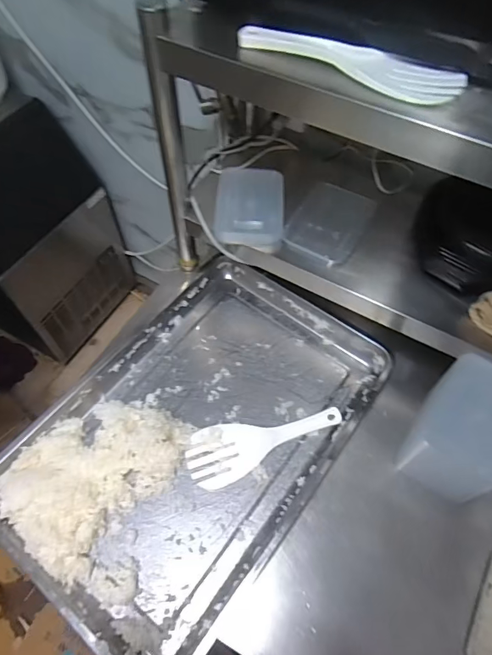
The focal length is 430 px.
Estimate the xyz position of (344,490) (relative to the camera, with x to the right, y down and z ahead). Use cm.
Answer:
(14.8, 24.6, 64.2)

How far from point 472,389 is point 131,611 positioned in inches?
21.25

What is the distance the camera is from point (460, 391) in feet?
1.908

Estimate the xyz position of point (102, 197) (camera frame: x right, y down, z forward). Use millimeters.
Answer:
(-478, -432, 1417)

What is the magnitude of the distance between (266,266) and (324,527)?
1.435ft

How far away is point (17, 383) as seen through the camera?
1596mm

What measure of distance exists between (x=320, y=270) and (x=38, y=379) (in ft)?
4.322

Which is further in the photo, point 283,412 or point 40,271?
point 40,271

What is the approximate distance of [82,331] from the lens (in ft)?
5.372

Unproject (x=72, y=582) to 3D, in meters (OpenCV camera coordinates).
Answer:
(-0.227, 0.334, 0.557)

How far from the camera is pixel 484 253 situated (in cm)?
61.0

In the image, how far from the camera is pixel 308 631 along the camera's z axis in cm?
55.7

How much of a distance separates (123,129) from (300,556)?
114.4cm

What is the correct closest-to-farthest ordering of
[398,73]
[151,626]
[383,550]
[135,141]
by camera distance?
1. [398,73]
2. [151,626]
3. [383,550]
4. [135,141]

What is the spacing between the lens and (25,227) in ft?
4.058

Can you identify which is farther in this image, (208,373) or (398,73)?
(208,373)

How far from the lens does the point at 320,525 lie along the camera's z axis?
62.0 cm

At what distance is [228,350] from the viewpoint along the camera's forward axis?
76.1 cm

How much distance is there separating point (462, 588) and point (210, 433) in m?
0.413

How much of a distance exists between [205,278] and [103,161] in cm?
78.2

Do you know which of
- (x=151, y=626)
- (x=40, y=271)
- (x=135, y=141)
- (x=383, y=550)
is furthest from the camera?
(x=40, y=271)

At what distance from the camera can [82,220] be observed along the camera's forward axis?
1397mm

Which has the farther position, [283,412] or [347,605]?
[283,412]
